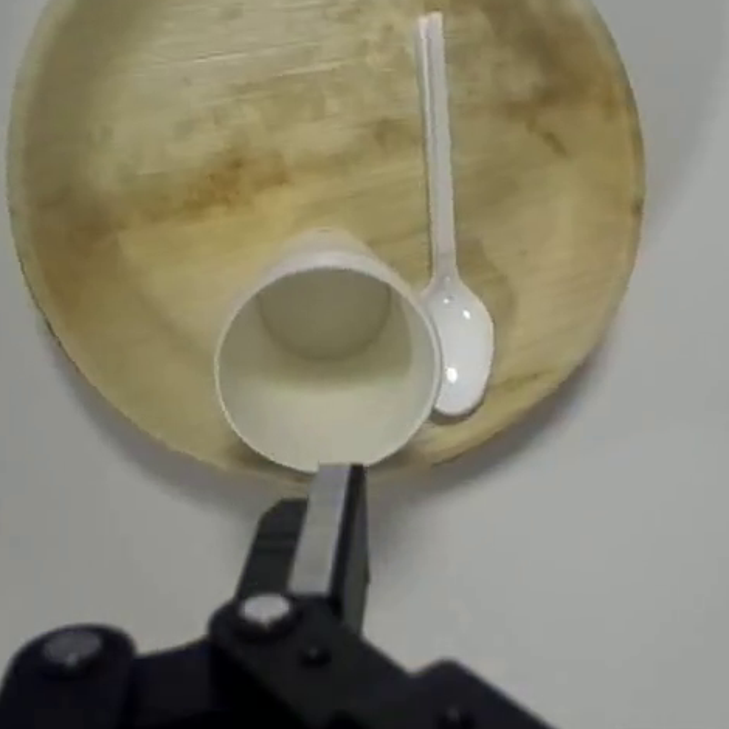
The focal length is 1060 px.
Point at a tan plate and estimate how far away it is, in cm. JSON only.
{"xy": [217, 115], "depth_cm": 43.3}
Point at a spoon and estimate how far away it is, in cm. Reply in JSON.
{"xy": [431, 76], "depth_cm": 43.5}
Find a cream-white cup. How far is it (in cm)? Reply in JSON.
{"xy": [328, 352], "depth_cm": 45.6}
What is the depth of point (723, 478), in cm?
53.7
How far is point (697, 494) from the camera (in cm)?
53.7
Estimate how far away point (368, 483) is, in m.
0.513
